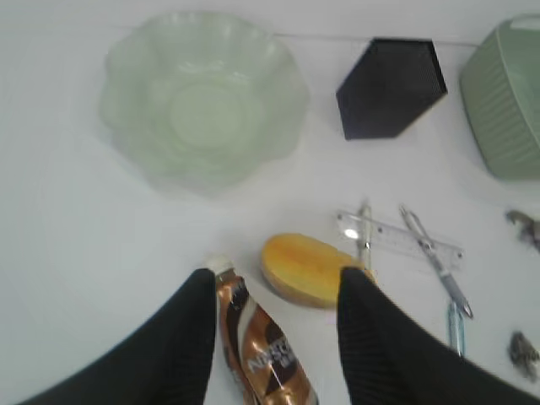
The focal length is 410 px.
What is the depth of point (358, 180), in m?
0.495
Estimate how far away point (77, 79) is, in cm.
46.1
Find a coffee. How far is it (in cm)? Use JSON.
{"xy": [262, 347], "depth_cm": 35.3}
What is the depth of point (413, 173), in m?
0.516
